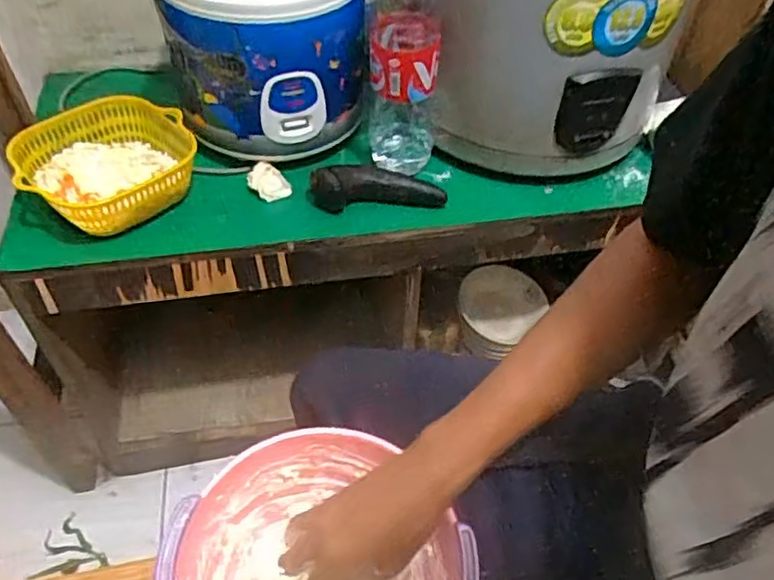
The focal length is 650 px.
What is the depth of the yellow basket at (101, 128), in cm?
82.1
